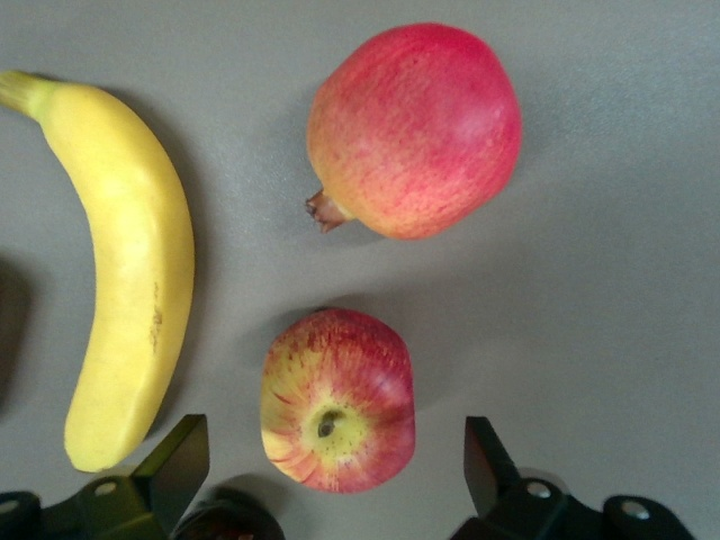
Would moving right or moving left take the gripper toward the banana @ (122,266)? left
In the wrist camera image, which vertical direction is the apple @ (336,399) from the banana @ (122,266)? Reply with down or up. down
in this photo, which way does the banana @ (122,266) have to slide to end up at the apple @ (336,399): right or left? right
